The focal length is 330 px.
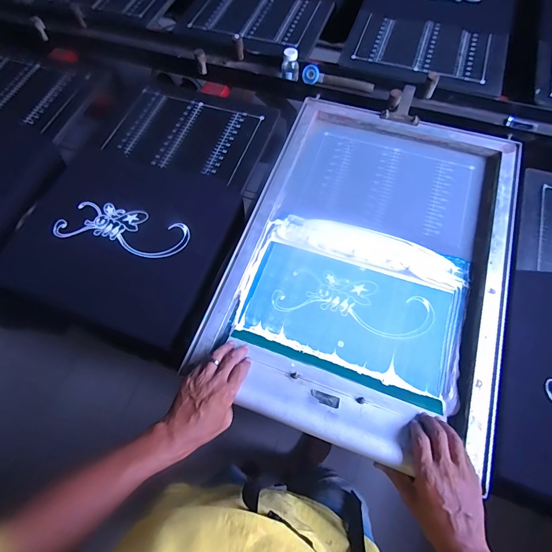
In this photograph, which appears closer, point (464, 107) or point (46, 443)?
point (464, 107)

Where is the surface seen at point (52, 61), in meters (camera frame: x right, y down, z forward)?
(-0.588, -0.565, 0.870)

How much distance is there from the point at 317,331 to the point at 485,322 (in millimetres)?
270

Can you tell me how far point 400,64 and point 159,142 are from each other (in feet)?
2.025

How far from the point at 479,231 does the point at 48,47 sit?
3.829 ft

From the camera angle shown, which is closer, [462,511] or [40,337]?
[462,511]

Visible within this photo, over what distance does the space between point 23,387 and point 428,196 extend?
1566 millimetres

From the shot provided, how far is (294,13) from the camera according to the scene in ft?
2.994

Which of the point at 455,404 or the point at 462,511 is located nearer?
the point at 462,511

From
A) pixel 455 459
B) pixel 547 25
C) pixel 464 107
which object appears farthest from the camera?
pixel 547 25

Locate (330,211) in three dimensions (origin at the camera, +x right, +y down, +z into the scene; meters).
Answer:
(0.109, -0.128, 0.657)

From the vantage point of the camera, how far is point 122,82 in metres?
0.859

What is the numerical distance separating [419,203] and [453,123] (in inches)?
8.24

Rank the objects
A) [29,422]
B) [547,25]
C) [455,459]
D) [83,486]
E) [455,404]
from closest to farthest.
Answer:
[83,486] < [455,459] < [455,404] < [547,25] < [29,422]

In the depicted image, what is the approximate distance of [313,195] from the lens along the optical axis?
67.6cm

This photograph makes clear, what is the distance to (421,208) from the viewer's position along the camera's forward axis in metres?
0.652

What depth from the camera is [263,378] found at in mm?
494

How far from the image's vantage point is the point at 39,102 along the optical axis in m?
0.807

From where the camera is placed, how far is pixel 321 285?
59.5cm

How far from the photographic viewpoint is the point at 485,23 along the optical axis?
871 mm

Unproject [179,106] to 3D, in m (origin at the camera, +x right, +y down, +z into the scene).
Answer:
(-0.227, -0.398, 0.775)

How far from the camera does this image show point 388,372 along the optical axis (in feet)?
1.748

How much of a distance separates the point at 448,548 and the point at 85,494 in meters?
0.406
